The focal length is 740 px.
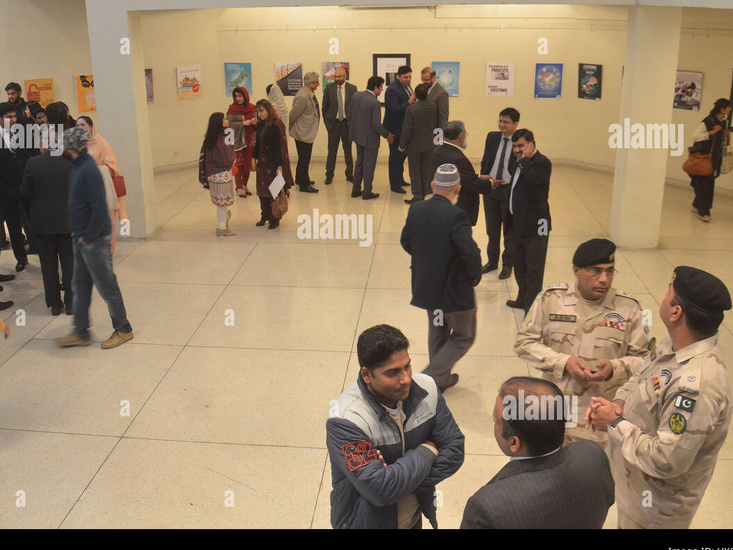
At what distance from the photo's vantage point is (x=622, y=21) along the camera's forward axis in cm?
1254

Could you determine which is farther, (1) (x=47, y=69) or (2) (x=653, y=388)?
(1) (x=47, y=69)

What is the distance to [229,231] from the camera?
407 inches

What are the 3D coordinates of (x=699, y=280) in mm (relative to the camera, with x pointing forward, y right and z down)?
(3311, 1462, 22)

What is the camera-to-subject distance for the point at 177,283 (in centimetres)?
861

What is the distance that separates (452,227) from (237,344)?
8.74 ft

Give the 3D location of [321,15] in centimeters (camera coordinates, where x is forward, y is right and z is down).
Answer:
(1375, -85, -488)

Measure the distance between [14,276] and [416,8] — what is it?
28.4 feet

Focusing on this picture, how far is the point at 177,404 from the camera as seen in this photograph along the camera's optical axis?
603cm

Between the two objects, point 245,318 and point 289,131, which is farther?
point 289,131

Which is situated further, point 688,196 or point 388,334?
point 688,196

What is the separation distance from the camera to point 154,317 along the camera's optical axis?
25.1 feet

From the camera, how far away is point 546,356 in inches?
162

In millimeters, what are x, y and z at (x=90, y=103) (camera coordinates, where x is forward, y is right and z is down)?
(13335, -5084, -3164)

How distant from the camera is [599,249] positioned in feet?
13.0

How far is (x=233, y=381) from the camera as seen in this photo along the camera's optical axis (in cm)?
639

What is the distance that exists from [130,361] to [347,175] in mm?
7055

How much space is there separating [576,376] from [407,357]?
1.32 meters

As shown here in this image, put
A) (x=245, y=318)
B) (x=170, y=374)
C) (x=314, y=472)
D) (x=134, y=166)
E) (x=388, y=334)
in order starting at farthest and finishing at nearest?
1. (x=134, y=166)
2. (x=245, y=318)
3. (x=170, y=374)
4. (x=314, y=472)
5. (x=388, y=334)

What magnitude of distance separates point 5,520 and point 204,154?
6056mm

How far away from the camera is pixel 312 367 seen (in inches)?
261

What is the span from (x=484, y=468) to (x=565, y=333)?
1.47 m

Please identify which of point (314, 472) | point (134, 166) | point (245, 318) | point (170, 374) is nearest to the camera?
point (314, 472)
